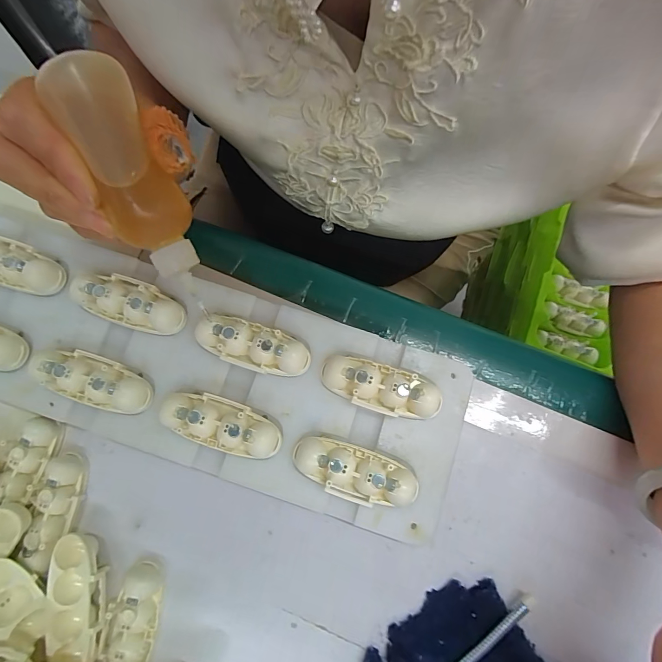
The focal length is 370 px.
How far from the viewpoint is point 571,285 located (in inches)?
14.87

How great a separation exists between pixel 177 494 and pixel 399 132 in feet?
0.824

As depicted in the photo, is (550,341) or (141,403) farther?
(550,341)

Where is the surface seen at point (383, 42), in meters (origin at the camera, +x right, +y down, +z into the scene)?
(0.026, -0.144, 0.198)

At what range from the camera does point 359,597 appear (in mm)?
192

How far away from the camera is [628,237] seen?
0.233 metres

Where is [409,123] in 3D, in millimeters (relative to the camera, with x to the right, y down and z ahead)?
(46, -123, 233)

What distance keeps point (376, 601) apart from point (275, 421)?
0.364 ft

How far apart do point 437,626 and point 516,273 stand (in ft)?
1.178

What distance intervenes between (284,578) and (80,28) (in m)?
1.331

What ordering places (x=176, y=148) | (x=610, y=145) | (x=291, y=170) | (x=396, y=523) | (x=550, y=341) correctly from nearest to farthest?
1. (x=176, y=148)
2. (x=396, y=523)
3. (x=610, y=145)
4. (x=291, y=170)
5. (x=550, y=341)

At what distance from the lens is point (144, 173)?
0.156 meters

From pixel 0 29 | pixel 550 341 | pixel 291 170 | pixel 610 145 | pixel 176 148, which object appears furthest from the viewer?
pixel 0 29

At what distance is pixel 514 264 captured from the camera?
1.460 feet

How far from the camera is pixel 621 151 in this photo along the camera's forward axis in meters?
0.202

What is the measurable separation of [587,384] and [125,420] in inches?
10.50

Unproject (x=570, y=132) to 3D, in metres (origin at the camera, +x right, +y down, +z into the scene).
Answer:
(0.131, -0.108, 0.217)

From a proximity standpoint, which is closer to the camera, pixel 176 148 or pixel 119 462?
pixel 176 148

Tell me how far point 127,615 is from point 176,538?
0.039 meters

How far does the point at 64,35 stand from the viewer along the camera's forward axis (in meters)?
0.949

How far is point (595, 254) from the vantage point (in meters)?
0.247

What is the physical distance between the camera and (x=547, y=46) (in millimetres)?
192

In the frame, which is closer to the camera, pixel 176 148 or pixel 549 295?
pixel 176 148
